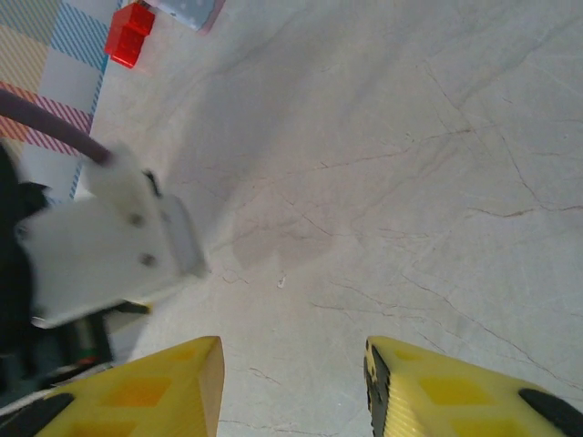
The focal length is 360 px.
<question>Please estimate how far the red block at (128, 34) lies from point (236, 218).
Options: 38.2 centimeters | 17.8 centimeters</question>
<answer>38.2 centimeters</answer>
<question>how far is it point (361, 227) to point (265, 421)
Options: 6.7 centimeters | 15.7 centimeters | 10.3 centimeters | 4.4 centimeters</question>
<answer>15.7 centimeters</answer>
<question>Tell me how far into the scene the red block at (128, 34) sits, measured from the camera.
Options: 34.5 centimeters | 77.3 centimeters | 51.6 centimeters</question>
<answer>51.6 centimeters</answer>
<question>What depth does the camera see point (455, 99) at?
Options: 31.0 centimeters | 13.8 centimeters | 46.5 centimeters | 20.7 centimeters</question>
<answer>20.7 centimeters</answer>
